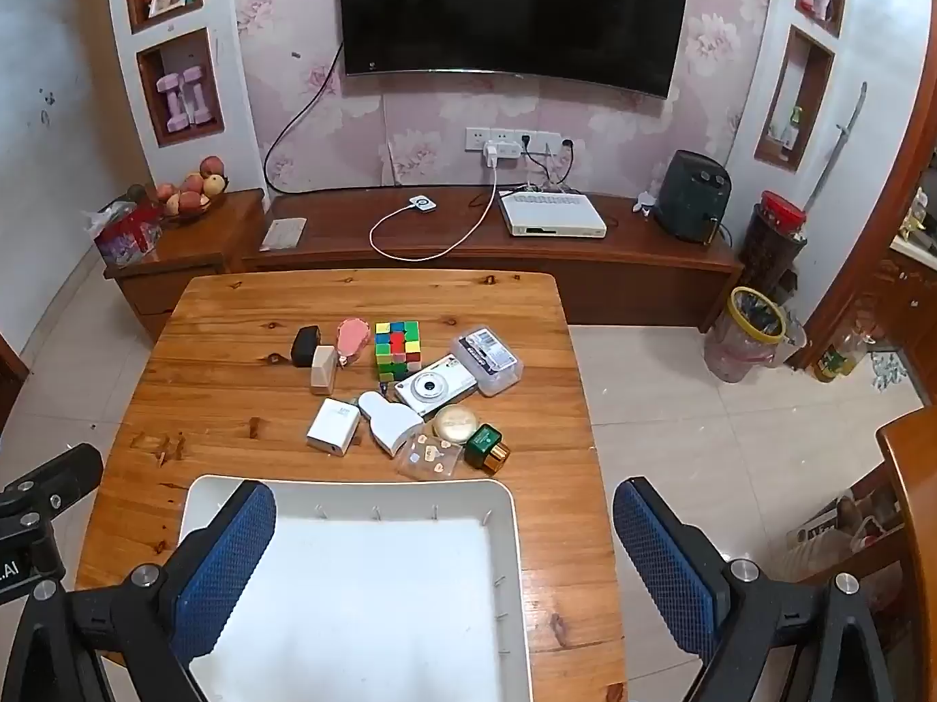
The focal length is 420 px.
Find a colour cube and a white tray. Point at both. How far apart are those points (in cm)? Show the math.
Colour cube: at (396, 338), depth: about 50.0 cm
White tray: at (377, 627), depth: about 33.9 cm
Gap in the image plane: about 28.0 cm
Depth gap = 50.0 - 33.9 = 16.1 cm
Total distance = sqrt(gap in the image plane^2 + depth gap^2) = sqrt(28.0^2 + 16.1^2) = 32.3 cm
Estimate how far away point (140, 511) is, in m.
0.39
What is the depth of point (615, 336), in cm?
145.4
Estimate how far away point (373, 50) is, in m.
0.96
